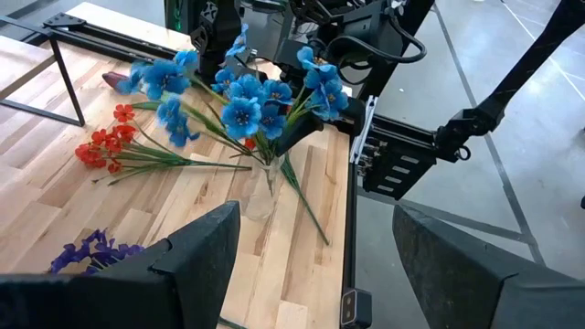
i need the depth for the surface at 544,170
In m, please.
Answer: 2.44 m
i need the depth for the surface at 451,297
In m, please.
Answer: 0.08 m
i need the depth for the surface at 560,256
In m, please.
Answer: 1.85 m
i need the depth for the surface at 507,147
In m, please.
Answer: 2.52 m
